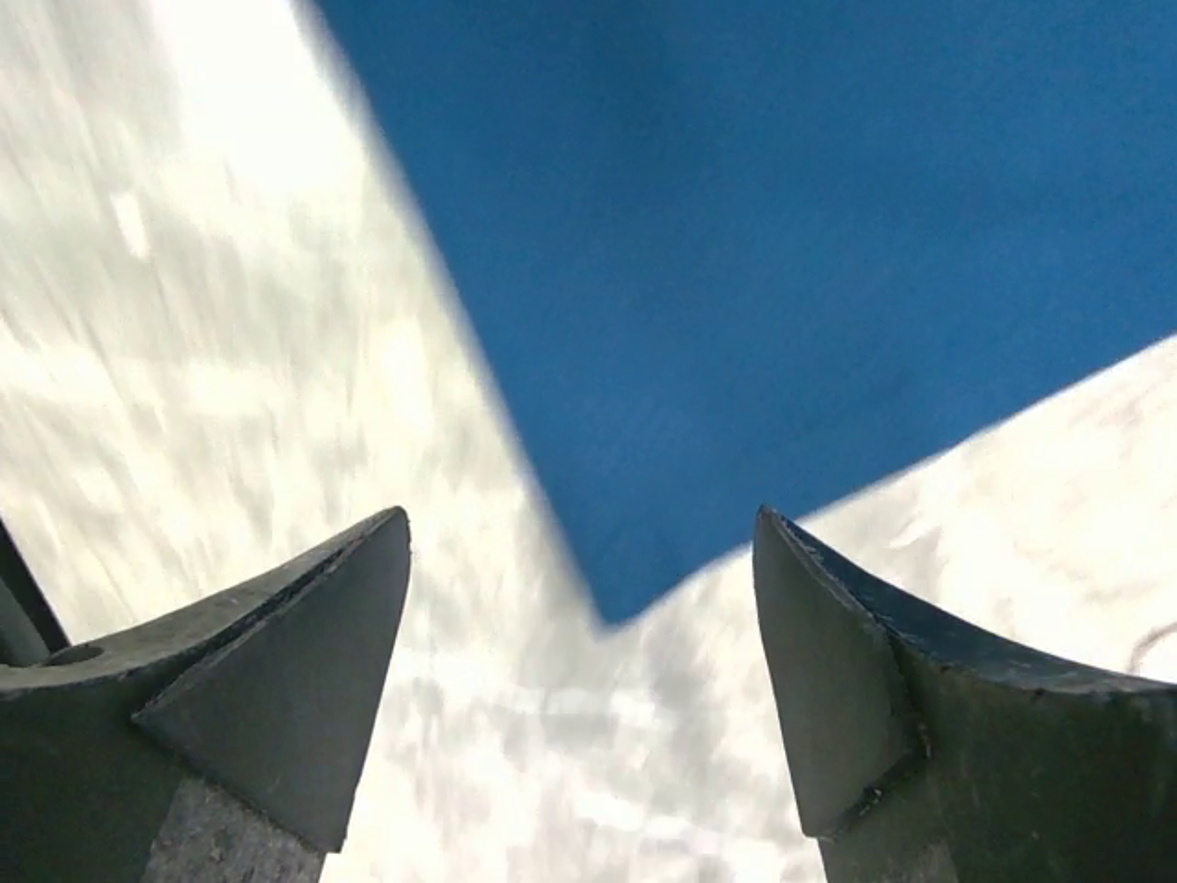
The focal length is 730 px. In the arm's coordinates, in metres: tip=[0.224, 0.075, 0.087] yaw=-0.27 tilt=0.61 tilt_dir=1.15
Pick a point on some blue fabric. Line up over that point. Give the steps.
Blue fabric: pixel (769, 247)
Where the gripper would land: (561, 431)
Gap right in the picture ≈ 0.062 m
Gap up in the picture ≈ 0.054 m
Picture right, in the arm's axes = (cos(yaw), sin(yaw)) = (cos(-0.27), sin(-0.27)) = (0.964, -0.267)
Picture up, in the arm's axes = (-sin(yaw), cos(yaw)) = (0.267, 0.964)
Move = gap right * picture right + gap up * picture up = 0.062 * (0.964, -0.267) + 0.054 * (0.267, 0.964) = (0.074, 0.036) m
Target = tip + move = (0.224, 0.075) + (0.074, 0.036) = (0.298, 0.111) m
Distance to move = sqrt(0.074^2 + 0.036^2) = 0.082 m
Already lined up (within 0.02 m)? 0.082 >= 0.02, so no
